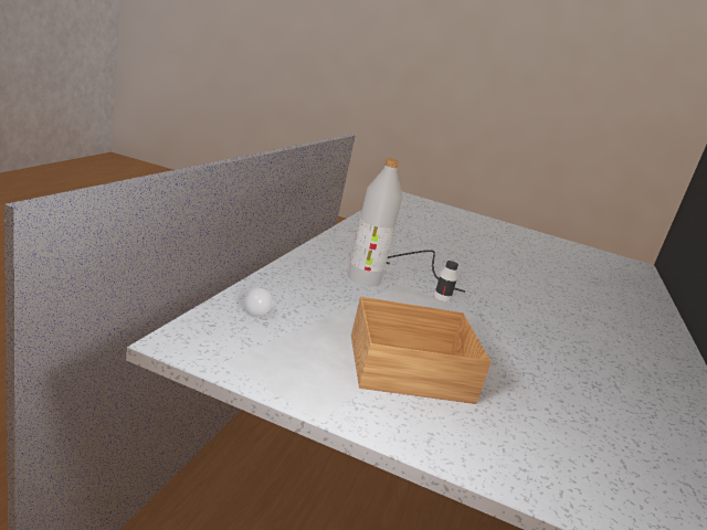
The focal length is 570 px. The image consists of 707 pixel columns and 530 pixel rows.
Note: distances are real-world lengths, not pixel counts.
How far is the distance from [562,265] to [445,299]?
71.3 cm

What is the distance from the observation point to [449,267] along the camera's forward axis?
1399mm

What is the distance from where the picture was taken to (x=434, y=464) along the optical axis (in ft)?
2.75

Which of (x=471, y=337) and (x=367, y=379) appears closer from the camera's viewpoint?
(x=367, y=379)

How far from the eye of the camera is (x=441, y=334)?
45.82 inches

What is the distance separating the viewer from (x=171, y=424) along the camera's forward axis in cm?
170.6

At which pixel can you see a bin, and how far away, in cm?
(418, 364), 97.2 cm

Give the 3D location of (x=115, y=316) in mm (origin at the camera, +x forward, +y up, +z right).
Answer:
(1283, -116, -538)

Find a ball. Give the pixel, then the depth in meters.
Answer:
(257, 301), 1.112 meters

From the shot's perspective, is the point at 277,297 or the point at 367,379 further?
the point at 277,297

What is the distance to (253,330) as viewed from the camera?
108.7cm

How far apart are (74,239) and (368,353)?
0.61 meters

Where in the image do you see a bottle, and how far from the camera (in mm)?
(446, 282), 1403 mm

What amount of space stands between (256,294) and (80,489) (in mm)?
718

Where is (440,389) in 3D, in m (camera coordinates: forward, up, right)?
(0.994, -0.218, 0.152)

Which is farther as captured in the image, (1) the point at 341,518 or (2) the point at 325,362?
(1) the point at 341,518

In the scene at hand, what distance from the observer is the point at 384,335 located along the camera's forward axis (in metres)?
1.15

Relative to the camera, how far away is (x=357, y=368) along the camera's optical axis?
3.363 feet

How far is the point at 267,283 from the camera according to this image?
4.264 ft

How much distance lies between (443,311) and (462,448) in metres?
0.32
